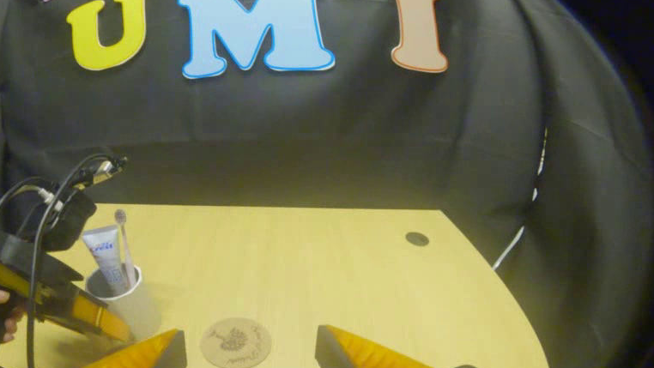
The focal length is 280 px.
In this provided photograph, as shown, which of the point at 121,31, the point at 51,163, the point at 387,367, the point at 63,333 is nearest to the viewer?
the point at 387,367

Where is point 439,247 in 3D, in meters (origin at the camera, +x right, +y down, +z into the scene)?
(0.243, 0.137, 0.531)

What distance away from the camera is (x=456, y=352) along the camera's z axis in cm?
28.0

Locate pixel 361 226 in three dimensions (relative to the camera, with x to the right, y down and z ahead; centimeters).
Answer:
(7.8, 10.3, 59.3)

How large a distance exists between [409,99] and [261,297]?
528mm

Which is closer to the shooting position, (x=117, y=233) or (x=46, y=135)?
(x=117, y=233)

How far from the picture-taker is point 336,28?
50.0 cm

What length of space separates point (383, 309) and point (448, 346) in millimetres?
124

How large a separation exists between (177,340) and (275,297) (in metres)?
0.271

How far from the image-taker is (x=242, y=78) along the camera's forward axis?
55.6 cm

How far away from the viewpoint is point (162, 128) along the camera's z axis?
589 millimetres

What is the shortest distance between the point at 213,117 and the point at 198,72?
13.5cm

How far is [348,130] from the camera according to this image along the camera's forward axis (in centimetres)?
59.8

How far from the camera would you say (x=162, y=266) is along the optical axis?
38.9cm

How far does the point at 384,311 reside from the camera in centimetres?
35.7

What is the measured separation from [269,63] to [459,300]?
2.050ft

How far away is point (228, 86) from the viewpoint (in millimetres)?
563

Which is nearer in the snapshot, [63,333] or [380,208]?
[63,333]

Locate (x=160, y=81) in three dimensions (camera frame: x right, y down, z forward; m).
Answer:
(-0.382, -0.307, 0.545)

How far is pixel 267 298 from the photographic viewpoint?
1.188ft

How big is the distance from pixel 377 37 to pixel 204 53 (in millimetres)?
386

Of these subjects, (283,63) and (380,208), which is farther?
(380,208)

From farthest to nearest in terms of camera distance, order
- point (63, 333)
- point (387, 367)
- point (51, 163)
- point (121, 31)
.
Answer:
1. point (51, 163)
2. point (121, 31)
3. point (63, 333)
4. point (387, 367)
